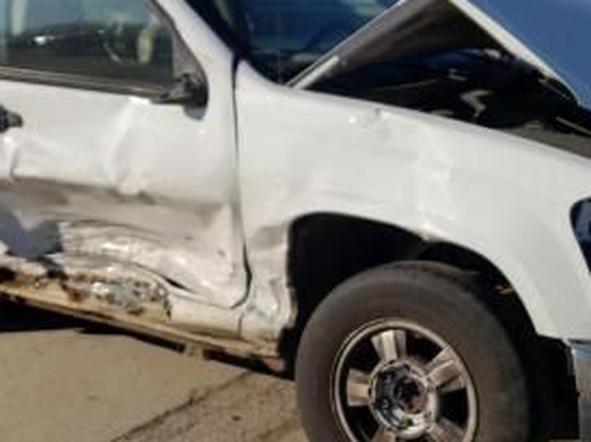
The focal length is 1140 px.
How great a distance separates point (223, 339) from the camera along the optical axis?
3.96 m

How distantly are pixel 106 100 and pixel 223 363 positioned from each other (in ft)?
4.43

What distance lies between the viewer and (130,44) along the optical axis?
13.3 ft

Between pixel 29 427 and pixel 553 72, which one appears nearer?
pixel 553 72

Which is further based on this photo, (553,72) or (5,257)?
(5,257)

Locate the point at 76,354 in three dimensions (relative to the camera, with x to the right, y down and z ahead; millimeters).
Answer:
(-951, 581, 4882)

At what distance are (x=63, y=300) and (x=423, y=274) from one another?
5.28 feet

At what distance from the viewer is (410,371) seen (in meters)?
3.41

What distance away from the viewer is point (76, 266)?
428 cm

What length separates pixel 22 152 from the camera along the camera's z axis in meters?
4.24

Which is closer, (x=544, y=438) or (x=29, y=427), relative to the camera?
(x=544, y=438)

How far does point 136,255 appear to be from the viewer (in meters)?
4.12

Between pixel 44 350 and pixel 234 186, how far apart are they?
1.63 metres

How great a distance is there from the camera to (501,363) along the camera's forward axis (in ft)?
10.6

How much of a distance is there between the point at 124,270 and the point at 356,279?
40.5 inches

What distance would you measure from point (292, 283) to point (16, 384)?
1.44m

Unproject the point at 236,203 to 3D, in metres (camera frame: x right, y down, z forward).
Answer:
(-0.20, -0.06, 3.78)

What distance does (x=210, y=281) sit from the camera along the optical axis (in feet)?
13.0

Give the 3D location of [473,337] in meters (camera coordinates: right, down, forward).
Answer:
(0.50, 0.33, 3.26)

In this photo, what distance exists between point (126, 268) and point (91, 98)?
0.63 m

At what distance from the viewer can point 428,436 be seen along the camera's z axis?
3450 mm
